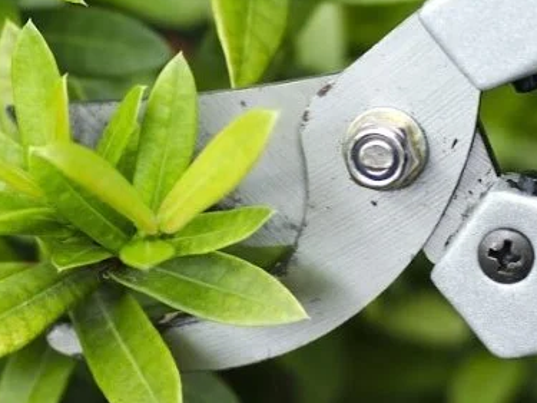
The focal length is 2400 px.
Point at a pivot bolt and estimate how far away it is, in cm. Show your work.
Position in the image: (384, 149)
Opposite edges: (347, 135), (424, 164)
Size in pixels = √((424 - 347)² + (164 - 135)²) = 82 px
Actual size ≈ 1.5 cm
Depth = focal length · actual size / size in pixels = 2400 · 1.5 / 82 = 43.9 cm
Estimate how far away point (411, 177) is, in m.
0.436
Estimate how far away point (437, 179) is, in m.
0.438
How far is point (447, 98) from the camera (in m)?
0.432
